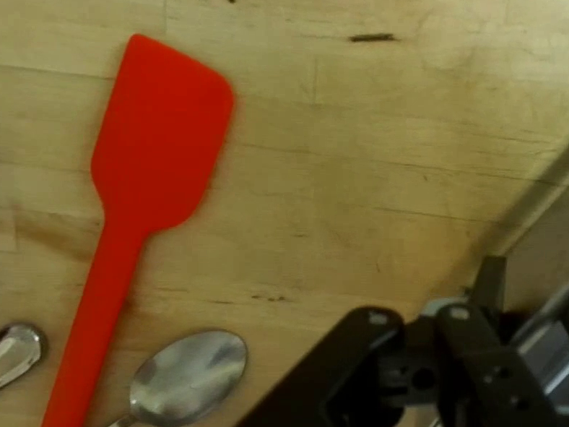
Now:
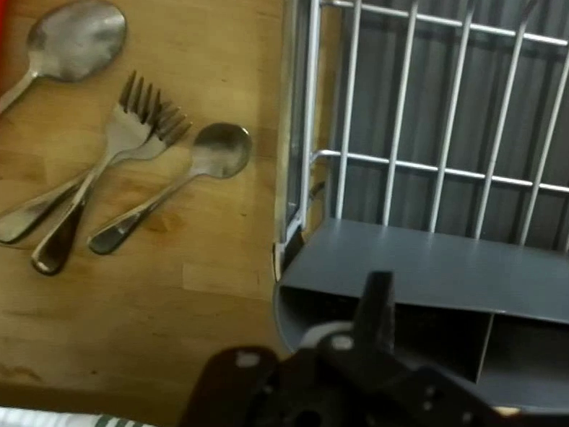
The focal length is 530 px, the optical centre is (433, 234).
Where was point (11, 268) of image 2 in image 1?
out of view
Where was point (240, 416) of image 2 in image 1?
on the gripper
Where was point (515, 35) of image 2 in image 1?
out of view
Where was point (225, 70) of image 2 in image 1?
hidden
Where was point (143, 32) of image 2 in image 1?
[266, 361]
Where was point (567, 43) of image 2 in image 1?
out of view
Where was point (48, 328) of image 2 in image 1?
out of view
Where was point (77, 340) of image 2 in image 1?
out of view
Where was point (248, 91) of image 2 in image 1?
hidden
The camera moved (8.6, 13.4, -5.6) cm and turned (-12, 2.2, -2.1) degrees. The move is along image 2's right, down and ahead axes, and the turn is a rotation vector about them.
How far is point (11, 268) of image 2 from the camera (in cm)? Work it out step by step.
Same point in image 1: out of view, so can't triangulate
Depth ≈ 41.1 cm
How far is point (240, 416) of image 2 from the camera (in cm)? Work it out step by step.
Same point in image 1: it moves with the camera, so can't triangulate
Depth ≈ 9.1 cm
